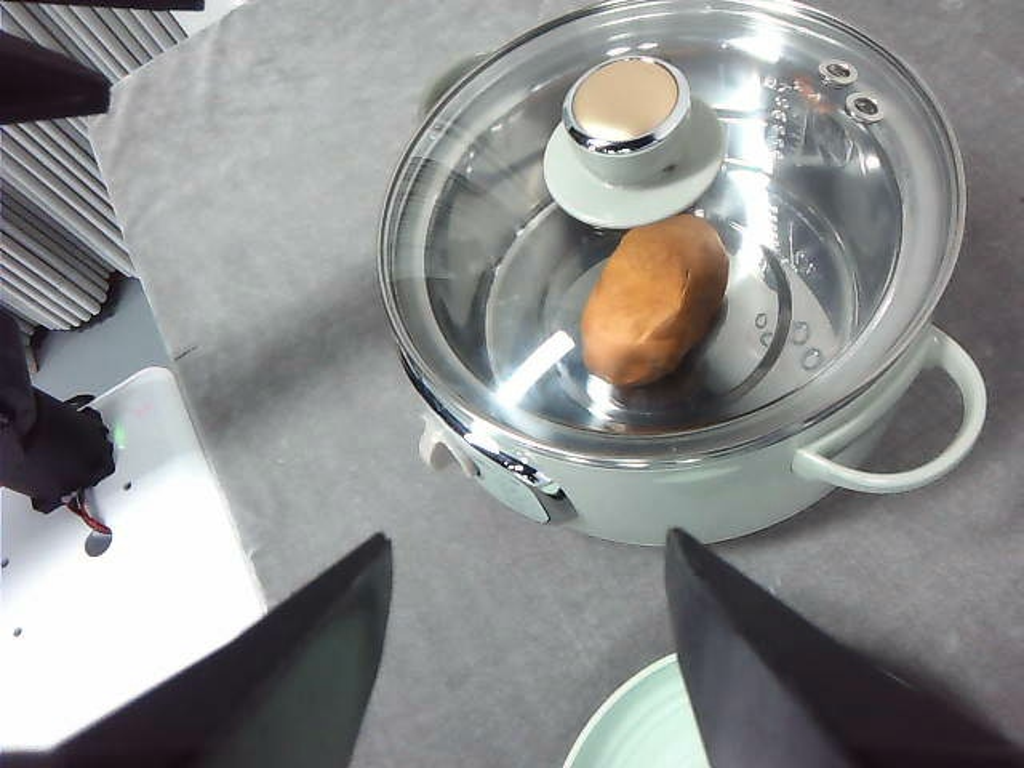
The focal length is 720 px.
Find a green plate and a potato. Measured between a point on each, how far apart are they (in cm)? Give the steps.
Green plate: pixel (645, 724), depth ≈ 33.7 cm
Potato: pixel (660, 292), depth ≈ 32.9 cm
Offset across the image ≈ 19.9 cm
Depth offset = 33.7 - 32.9 = 0.8 cm
Straight-line distance = √(offset across the image² + depth offset²) = √(19.9² + 0.8²) = 19.9 cm
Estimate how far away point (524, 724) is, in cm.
36.0
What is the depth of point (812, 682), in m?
0.079
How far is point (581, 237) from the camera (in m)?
0.427
